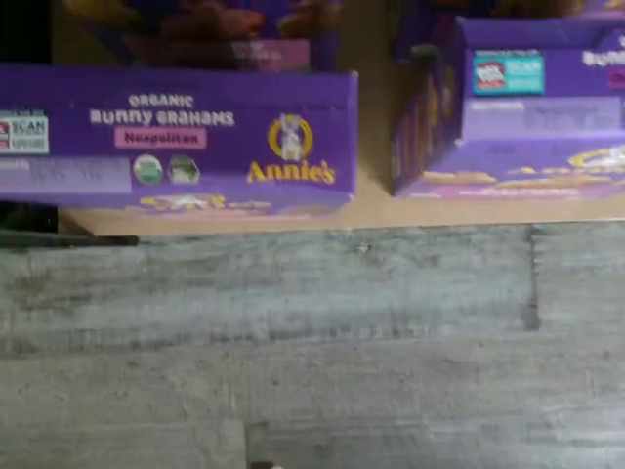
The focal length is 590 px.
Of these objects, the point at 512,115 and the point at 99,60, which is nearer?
the point at 512,115

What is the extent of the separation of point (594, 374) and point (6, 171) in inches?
17.45

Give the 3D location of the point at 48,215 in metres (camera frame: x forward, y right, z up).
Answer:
(0.405, -0.186, 0.020)

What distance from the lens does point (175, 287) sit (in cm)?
47.9

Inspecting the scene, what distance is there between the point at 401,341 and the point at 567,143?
0.283 metres

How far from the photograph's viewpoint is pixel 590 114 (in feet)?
0.691

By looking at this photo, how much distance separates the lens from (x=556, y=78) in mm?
210

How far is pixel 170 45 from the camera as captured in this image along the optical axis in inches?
13.34

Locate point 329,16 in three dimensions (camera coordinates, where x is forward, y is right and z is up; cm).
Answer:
(29.6, 0.4, 11.4)

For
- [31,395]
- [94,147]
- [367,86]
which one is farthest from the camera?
[31,395]

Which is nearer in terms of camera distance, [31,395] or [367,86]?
[367,86]

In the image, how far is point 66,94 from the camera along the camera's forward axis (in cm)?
20.8

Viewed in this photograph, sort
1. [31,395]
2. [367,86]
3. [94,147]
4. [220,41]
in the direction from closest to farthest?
[94,147], [220,41], [367,86], [31,395]

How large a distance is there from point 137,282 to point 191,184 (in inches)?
11.55

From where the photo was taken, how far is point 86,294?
1.570 ft

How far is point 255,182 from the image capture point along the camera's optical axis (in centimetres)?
20.9

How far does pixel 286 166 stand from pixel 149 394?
0.329 metres

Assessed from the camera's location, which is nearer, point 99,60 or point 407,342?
point 99,60

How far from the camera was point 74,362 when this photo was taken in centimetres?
47.6

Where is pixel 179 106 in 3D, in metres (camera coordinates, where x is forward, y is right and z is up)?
(0.208, -0.050, 0.049)

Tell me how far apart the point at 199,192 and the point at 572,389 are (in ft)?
1.244

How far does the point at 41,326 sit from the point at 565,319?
0.422 meters

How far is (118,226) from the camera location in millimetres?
409
